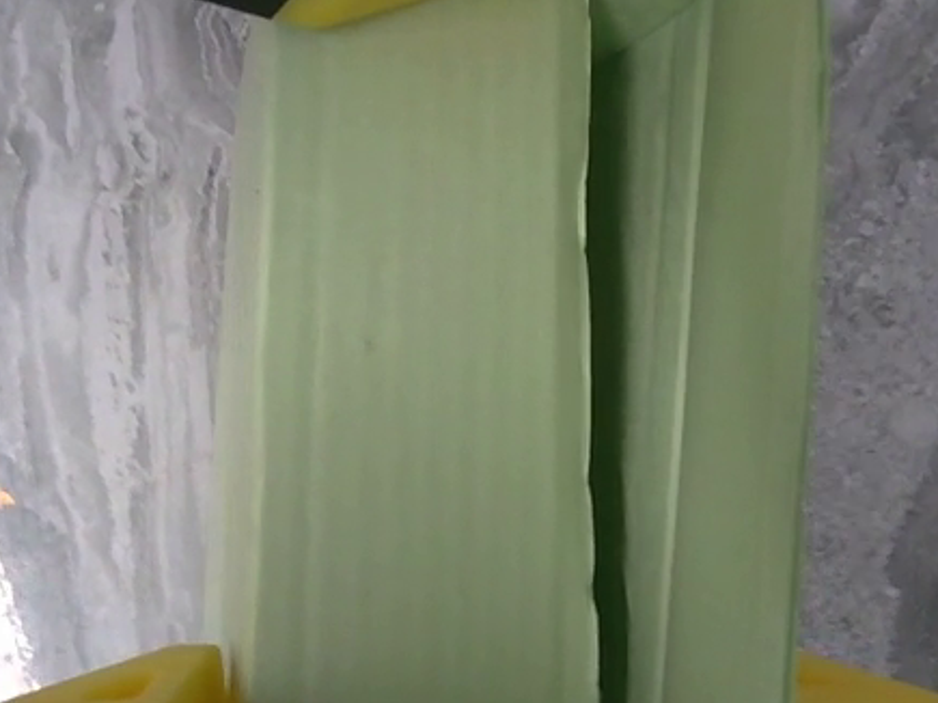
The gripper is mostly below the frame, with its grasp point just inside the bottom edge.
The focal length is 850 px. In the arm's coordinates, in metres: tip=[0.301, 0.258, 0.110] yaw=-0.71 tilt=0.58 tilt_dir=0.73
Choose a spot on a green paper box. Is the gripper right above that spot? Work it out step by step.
Green paper box: at (397, 380)
Going straight down, the gripper lands at: (450, 677)
Offset right in the picture ~ -0.005 m
Offset up in the picture ~ 0.032 m
Picture right, in the arm's axes = (cos(yaw), sin(yaw)) = (cos(-0.71), sin(-0.71)) = (0.758, -0.652)
Picture up, in the arm's axes = (-sin(yaw), cos(yaw)) = (0.652, 0.758)
Move = offset right * picture right + offset up * picture up = -0.005 * (0.758, -0.652) + 0.032 * (0.652, 0.758) = (0.017, 0.028) m
Target = tip + move = (0.301, 0.258) + (0.017, 0.028) = (0.318, 0.286) m
Length of the move = sqrt(0.017**2 + 0.028**2) = 0.033 m
Lined up (within 0.02 m)? 0.033 >= 0.02, so no
